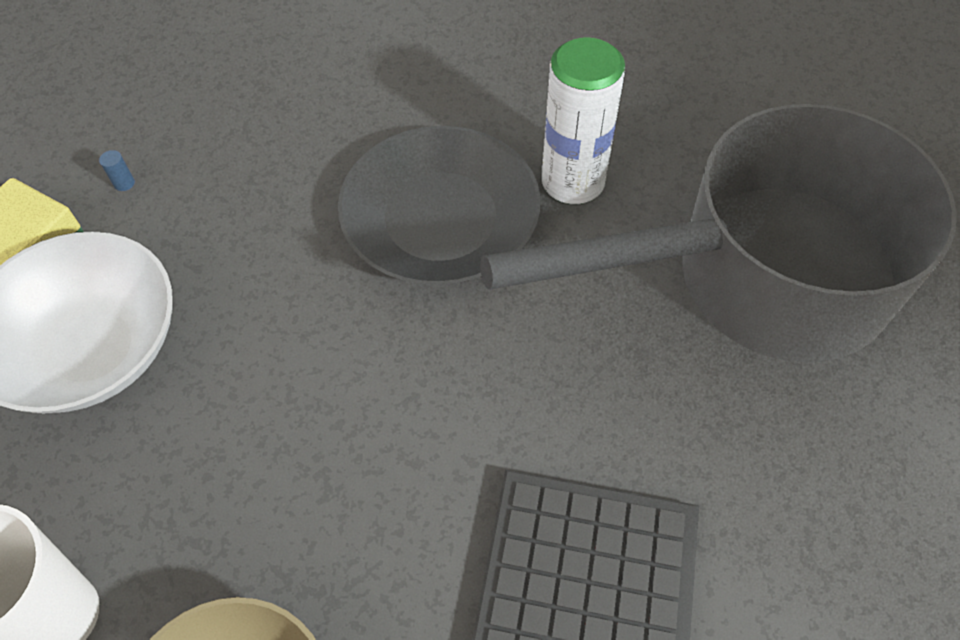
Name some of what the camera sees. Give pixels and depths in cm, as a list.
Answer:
- cap (117, 170): 70.0 cm

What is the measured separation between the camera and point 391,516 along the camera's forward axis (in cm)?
57.0

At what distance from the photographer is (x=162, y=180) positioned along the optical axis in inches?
28.58

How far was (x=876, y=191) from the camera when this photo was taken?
0.659 m

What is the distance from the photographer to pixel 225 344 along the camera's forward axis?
2.103ft

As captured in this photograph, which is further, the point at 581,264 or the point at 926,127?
the point at 926,127

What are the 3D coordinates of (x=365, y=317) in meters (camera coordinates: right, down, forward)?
(-0.088, -0.002, 0.652)

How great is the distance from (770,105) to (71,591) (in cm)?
66.6

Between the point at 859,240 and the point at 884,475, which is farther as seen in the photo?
the point at 859,240

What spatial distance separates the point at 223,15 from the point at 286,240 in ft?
0.956

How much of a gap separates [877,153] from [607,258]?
0.250 metres

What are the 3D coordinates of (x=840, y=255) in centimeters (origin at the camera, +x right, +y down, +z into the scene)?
(28.5, -5.1, 67.2)

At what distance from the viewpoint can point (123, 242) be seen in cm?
63.6

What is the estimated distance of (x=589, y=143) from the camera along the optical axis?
2.102 ft

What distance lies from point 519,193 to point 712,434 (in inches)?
9.67

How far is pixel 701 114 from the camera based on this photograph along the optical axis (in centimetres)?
75.8

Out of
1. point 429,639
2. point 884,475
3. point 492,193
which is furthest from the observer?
point 492,193

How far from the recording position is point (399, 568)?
1.811ft
